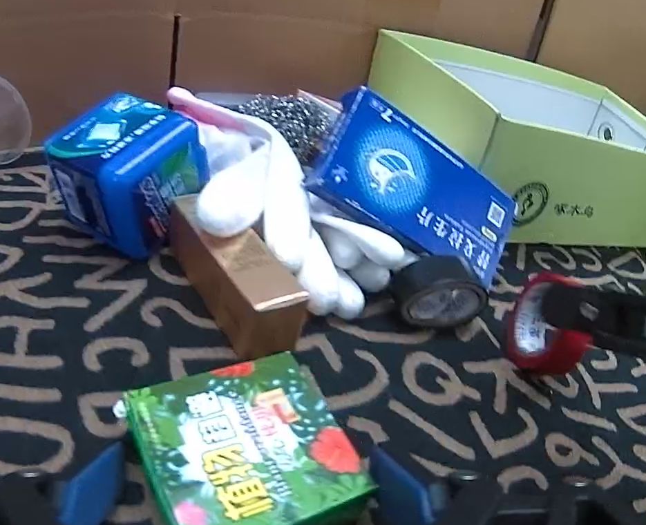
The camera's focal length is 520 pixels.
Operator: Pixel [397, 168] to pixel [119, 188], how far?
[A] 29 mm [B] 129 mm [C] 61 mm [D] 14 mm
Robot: B
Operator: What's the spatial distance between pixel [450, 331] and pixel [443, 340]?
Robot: 10 mm
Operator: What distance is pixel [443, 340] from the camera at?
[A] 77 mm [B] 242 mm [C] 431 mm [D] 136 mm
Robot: B
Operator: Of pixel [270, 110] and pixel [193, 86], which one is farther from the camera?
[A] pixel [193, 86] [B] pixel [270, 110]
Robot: A
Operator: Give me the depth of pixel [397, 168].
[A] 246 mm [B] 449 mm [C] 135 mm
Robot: A
